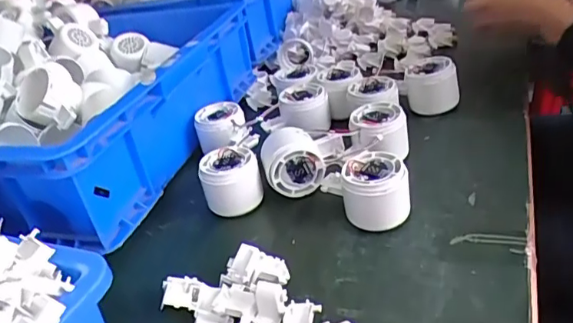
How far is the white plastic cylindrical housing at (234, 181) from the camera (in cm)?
54.1
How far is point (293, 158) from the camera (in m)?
0.518
